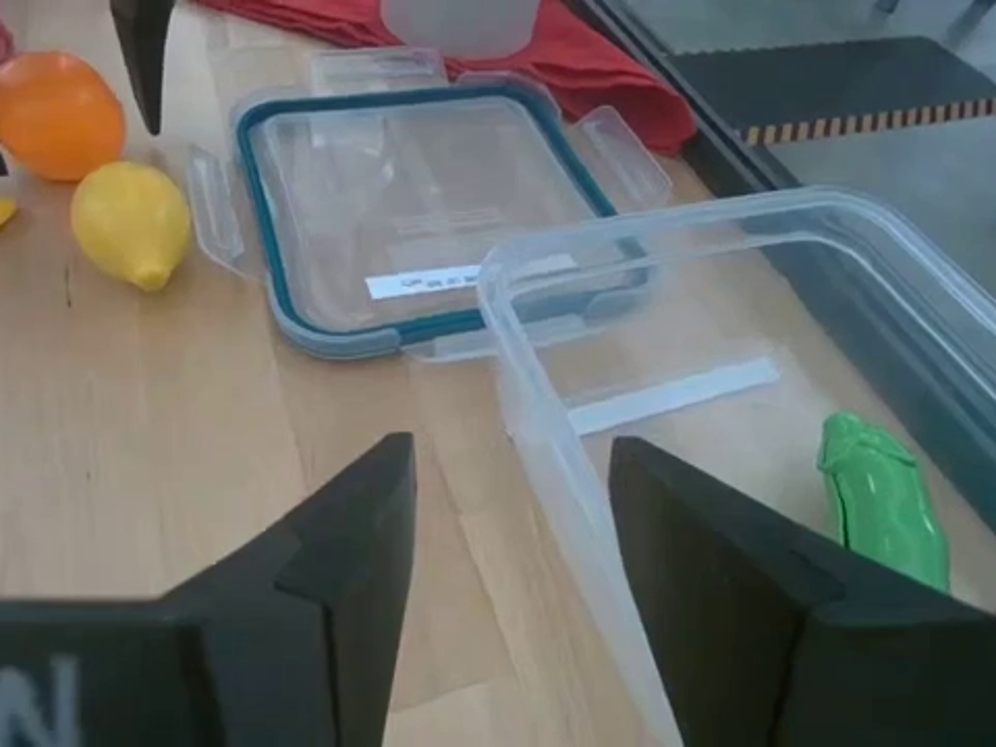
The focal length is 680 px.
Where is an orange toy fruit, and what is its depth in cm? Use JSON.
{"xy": [48, 100], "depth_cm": 27.7}
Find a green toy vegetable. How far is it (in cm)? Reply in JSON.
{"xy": [884, 519], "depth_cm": 21.3}
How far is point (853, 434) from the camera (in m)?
0.24
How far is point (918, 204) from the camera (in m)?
1.82
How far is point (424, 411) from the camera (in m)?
0.26
